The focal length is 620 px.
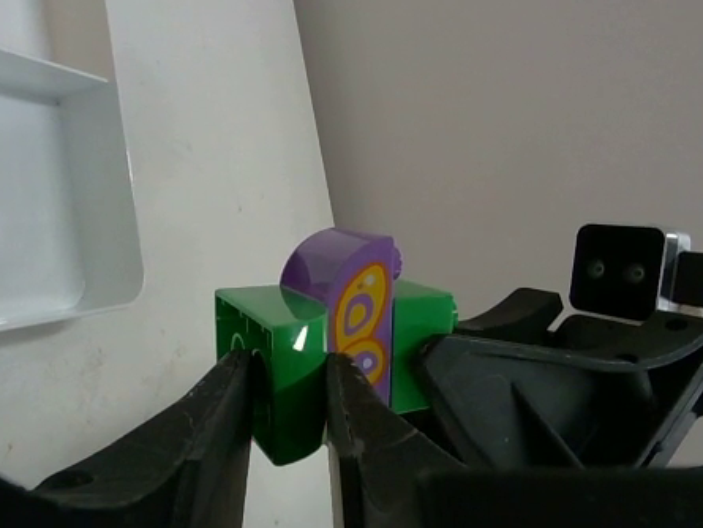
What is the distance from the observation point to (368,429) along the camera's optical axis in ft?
0.31

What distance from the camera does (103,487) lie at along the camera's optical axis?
67mm

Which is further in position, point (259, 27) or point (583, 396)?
point (259, 27)

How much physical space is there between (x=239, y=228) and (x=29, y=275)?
191mm

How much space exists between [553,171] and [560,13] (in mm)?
135

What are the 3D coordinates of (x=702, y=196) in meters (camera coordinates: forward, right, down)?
(0.545, 0.301, -0.057)

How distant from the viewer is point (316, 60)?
24.64 inches

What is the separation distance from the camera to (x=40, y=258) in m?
0.27

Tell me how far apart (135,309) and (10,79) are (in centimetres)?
12.7

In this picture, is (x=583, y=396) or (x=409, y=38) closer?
(x=583, y=396)

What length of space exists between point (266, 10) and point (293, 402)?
0.46m

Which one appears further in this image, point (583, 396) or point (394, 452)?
point (583, 396)

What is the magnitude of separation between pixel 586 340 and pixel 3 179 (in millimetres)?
245

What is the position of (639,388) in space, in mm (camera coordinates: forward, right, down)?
(203, 94, 41)

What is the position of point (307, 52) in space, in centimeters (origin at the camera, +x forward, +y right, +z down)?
(63.0, -4.5, -21.1)

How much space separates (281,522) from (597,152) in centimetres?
41.4

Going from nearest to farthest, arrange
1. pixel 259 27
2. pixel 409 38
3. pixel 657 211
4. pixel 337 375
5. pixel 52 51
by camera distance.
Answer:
pixel 337 375 → pixel 52 51 → pixel 259 27 → pixel 657 211 → pixel 409 38

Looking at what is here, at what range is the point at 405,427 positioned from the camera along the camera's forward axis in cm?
9.6

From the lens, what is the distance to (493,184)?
1.962 feet

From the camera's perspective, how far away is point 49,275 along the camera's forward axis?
27.0 cm

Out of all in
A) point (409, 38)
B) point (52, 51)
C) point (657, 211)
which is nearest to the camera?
point (52, 51)

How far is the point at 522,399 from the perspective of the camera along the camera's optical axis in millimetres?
181

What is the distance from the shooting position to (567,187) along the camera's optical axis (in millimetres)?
578
